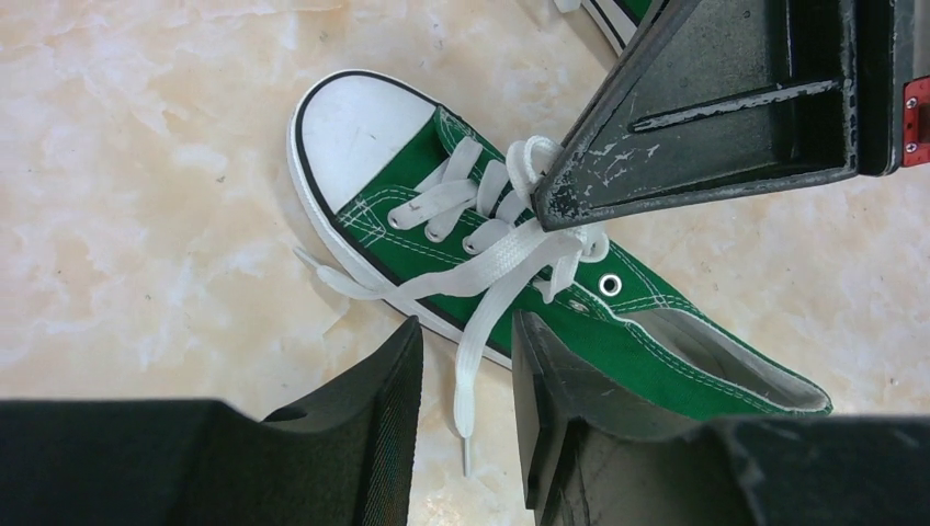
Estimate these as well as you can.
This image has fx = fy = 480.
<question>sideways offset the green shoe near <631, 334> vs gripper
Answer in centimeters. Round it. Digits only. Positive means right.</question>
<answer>7</answer>
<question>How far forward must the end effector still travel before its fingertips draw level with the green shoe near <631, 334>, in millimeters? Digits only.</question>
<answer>26</answer>
